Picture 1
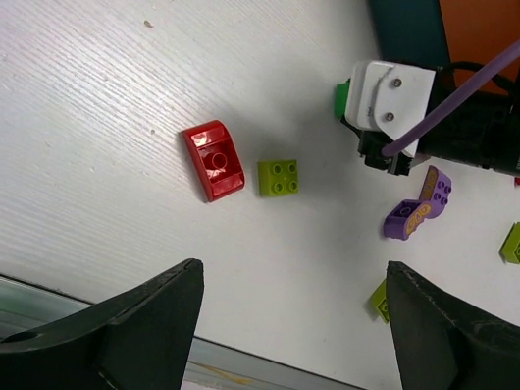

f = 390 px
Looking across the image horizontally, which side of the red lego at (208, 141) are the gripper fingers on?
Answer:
right
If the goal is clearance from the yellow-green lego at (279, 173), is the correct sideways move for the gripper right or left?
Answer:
right
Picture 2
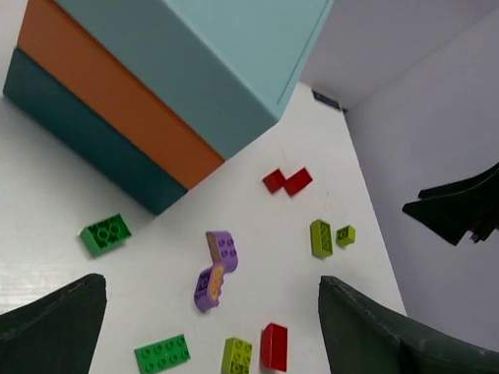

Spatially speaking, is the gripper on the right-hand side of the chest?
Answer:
yes
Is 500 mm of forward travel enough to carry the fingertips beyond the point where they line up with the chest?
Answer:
yes
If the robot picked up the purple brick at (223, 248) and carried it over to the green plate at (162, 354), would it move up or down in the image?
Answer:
down
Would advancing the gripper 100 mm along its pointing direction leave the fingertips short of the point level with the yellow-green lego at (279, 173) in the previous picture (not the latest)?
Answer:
yes
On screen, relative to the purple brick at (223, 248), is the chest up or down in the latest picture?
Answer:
up
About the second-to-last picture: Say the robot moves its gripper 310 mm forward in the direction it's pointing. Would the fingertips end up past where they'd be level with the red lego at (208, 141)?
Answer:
yes
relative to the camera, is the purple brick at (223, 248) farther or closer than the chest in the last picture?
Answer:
farther
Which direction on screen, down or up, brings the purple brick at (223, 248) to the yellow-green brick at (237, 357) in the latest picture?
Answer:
down
